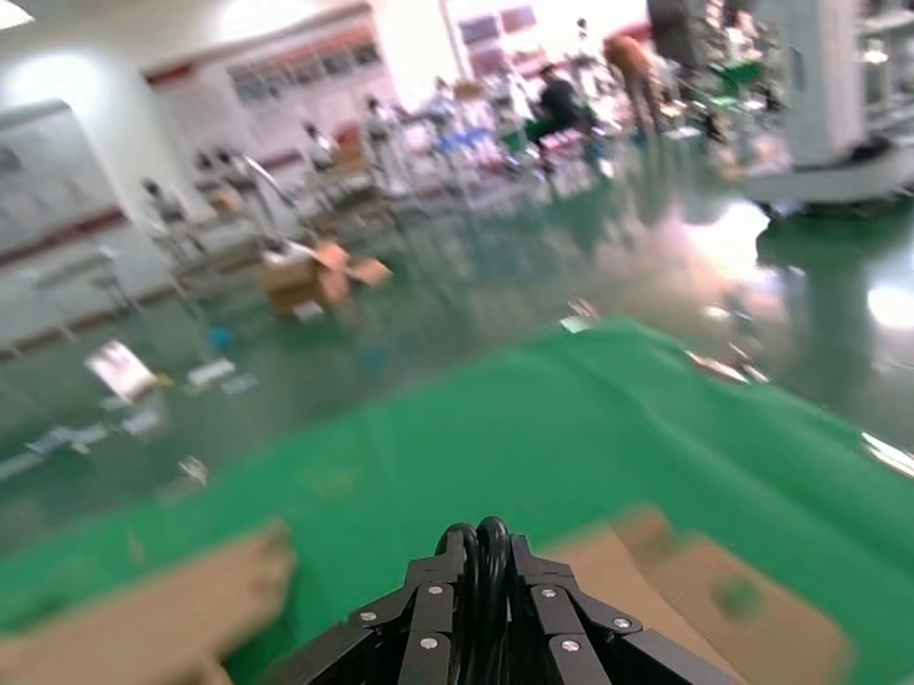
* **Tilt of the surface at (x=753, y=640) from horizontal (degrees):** 27°
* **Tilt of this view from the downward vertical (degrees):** 70°
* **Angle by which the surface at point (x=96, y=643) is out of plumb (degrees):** 86°
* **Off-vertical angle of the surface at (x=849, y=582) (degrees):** 90°
